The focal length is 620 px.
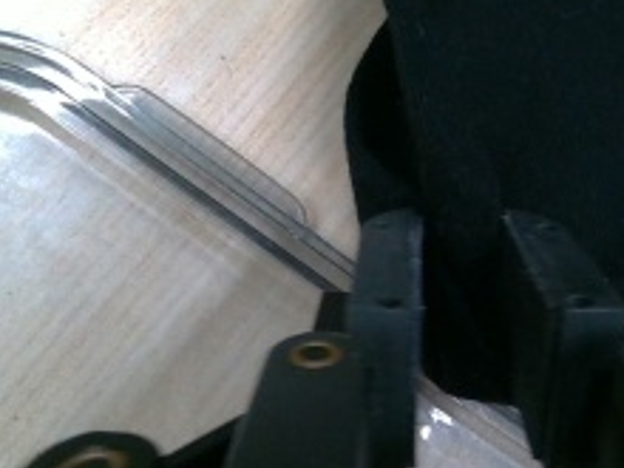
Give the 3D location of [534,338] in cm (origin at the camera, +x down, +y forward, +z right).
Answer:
(1.4, 8.0, 3.0)

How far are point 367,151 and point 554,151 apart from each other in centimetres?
4.2

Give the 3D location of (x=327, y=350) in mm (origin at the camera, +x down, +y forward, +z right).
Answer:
(14, 75, 2)

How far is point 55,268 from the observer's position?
0.120 meters

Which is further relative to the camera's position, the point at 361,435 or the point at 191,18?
the point at 191,18

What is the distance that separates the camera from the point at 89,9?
13.0 cm

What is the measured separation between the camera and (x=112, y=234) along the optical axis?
0.122 metres

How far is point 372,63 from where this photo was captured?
0.127 metres

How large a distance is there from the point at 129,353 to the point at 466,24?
0.094 m

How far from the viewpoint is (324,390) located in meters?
0.068

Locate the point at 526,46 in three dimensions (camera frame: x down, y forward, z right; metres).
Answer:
(-0.041, 0.132, 0.047)

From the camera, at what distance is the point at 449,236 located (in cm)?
10.3

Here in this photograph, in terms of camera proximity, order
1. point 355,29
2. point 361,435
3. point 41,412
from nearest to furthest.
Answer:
point 361,435 → point 41,412 → point 355,29

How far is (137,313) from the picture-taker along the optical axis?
12.0 centimetres

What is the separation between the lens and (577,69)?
13.4 centimetres

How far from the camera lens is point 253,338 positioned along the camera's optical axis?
121 mm

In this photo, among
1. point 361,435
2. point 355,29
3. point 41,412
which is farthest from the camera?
point 355,29

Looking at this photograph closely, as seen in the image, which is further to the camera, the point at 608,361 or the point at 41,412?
the point at 41,412

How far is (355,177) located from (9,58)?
67mm

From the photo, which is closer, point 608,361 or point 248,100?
point 608,361

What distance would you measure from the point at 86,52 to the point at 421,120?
0.067 meters

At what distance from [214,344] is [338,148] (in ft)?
0.149

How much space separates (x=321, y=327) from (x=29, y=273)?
6.0 cm
